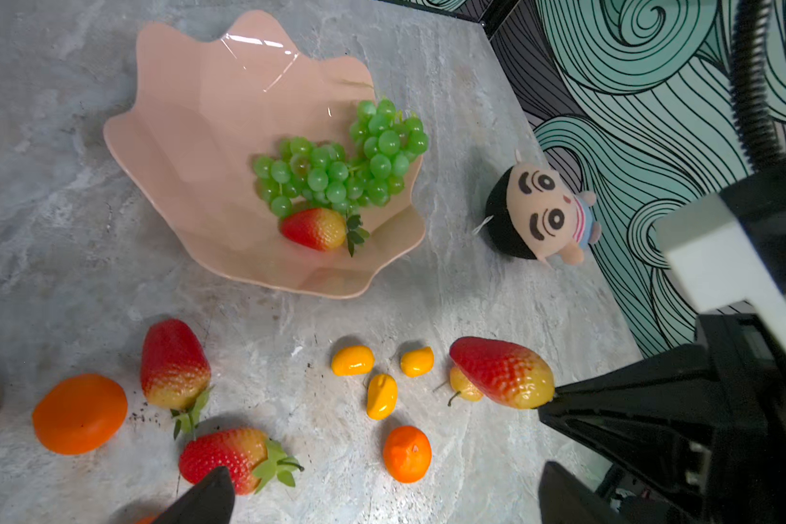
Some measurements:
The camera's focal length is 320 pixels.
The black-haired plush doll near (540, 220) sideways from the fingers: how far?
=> 0.18 metres right
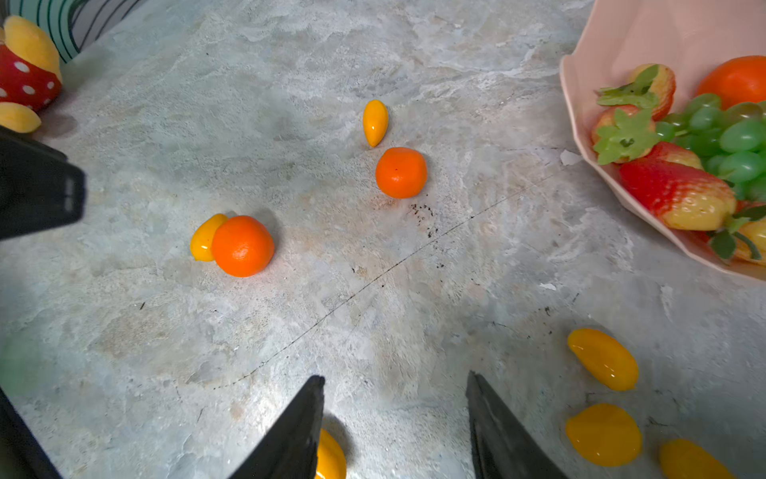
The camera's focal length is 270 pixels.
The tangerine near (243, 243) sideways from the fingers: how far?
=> 0.11 metres left
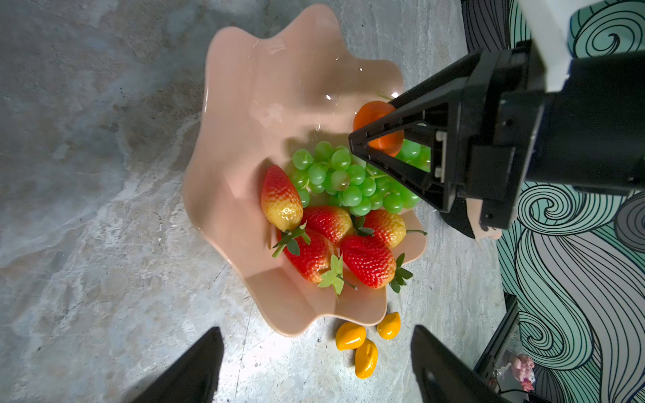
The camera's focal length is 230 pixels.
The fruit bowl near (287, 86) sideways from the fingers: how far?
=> 0.03 metres left
